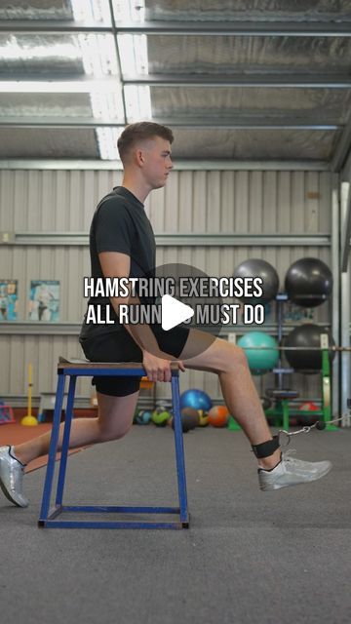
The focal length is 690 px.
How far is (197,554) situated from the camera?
216 cm

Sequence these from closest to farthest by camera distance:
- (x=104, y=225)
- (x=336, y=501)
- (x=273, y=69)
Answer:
(x=104, y=225) → (x=336, y=501) → (x=273, y=69)

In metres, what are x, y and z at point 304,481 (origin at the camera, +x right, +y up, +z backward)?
(0.48, -0.62, -2.54)

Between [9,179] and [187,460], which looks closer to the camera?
[187,460]

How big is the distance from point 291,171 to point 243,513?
6.91 metres

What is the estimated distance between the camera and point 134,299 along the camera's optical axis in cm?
254

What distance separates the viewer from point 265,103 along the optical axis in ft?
26.3

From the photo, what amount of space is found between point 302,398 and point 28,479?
5.59 metres

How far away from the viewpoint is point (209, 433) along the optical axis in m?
7.38

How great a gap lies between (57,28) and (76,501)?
4888 mm

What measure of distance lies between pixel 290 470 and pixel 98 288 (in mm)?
980

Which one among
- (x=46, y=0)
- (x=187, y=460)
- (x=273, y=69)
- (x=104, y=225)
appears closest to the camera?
(x=104, y=225)

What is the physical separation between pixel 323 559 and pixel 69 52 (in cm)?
626

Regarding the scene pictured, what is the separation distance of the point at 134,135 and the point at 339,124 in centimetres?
585

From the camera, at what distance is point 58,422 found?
2535 millimetres

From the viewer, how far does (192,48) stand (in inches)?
276

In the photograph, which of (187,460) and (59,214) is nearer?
(187,460)

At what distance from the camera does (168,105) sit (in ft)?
26.7

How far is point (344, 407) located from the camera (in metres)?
8.64

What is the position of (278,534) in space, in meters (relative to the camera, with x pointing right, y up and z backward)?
(0.37, -0.80, -2.47)

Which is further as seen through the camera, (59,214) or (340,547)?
(59,214)

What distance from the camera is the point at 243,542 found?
2336 mm

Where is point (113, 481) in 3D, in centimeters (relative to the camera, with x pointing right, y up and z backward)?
(-35, -94, -384)
